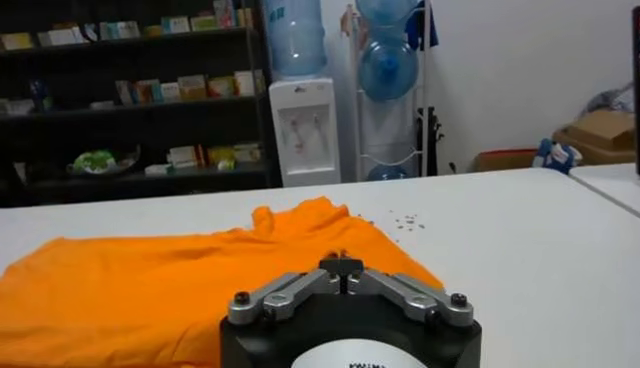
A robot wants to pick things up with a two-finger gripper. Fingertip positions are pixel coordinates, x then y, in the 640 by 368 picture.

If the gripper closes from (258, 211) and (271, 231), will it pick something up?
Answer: No

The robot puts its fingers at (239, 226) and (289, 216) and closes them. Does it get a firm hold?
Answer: Yes

